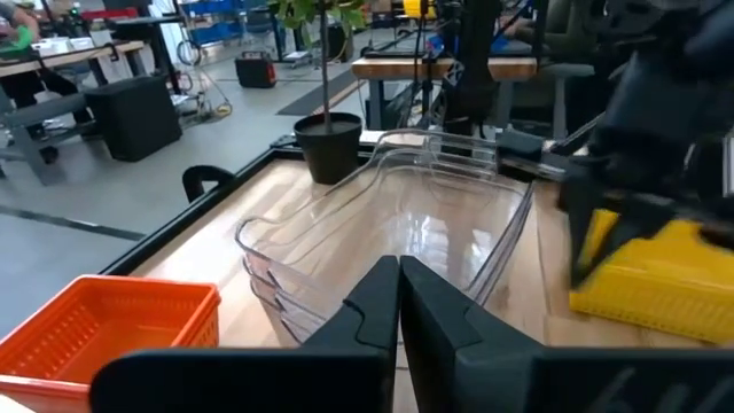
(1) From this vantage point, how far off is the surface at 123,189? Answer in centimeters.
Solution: Close to 291.4 centimeters.
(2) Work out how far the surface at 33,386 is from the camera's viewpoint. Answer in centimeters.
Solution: It's about 29.2 centimeters away.
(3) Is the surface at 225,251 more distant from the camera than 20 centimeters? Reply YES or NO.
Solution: YES
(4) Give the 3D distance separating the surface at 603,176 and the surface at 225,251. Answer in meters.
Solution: Around 0.466 meters, point to point.
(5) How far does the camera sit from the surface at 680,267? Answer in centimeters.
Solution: The surface at 680,267 sits about 42.5 centimeters away.
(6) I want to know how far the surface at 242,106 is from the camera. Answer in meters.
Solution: It's 4.793 meters away.
